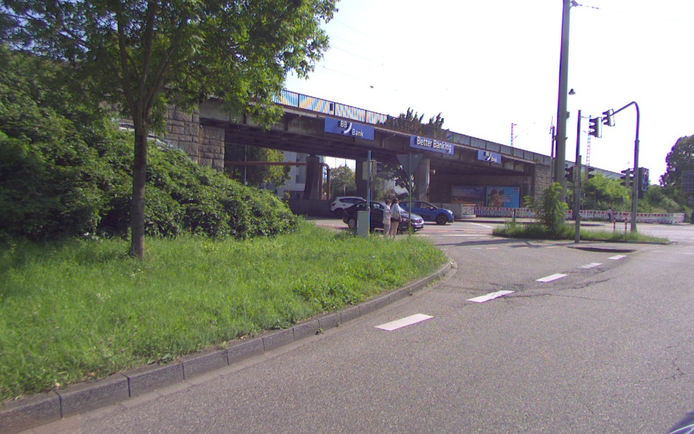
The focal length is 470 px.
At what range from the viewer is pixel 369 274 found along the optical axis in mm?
8248

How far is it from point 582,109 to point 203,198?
51623mm

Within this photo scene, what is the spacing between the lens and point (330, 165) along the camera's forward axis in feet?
183

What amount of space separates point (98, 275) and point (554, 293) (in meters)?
7.48

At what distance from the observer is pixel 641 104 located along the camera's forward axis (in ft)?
74.2

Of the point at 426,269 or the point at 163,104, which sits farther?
the point at 163,104

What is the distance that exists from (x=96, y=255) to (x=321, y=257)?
435 cm

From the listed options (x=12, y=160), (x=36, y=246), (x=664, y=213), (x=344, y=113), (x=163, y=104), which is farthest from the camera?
(x=664, y=213)

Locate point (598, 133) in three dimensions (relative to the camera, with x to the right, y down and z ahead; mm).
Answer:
(14677, -4779, 29163)

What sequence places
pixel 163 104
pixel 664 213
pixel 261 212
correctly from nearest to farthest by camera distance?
pixel 163 104 < pixel 261 212 < pixel 664 213

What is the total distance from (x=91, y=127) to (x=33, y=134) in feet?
7.89

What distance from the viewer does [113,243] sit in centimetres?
837

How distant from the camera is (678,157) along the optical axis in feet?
236

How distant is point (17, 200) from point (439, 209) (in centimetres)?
2532

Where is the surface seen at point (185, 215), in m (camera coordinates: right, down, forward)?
(-3.92, -0.04, 11.03)

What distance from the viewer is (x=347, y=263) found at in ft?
29.2

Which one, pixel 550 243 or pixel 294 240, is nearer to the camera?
pixel 294 240

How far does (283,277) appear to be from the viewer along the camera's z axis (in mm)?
7785

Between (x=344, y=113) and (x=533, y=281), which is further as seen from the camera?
(x=344, y=113)

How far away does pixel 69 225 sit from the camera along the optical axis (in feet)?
27.9

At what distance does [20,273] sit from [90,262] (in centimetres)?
125

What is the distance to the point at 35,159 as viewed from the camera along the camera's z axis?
956cm

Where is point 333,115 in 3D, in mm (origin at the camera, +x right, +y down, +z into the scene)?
(-878, -6219, 29808)
